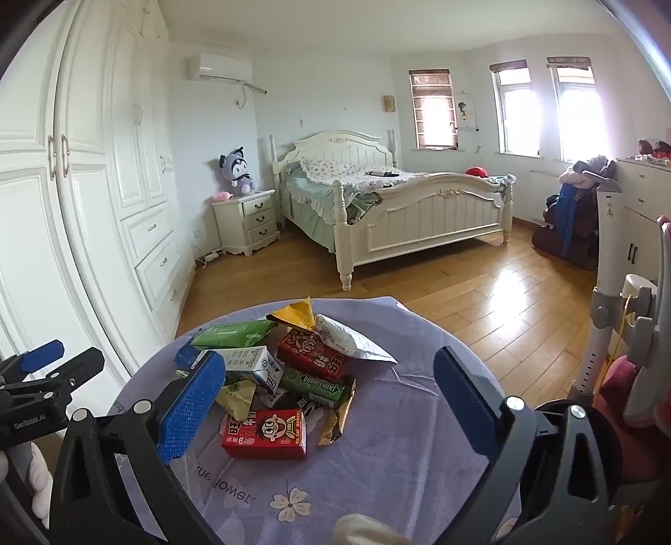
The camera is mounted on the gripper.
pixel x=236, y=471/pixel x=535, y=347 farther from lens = pixel x=535, y=347
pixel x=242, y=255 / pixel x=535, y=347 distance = 2.6 m
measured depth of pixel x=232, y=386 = 0.3 m
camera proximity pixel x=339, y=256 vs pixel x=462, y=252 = pixel x=339, y=256
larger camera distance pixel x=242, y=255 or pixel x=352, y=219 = pixel x=242, y=255
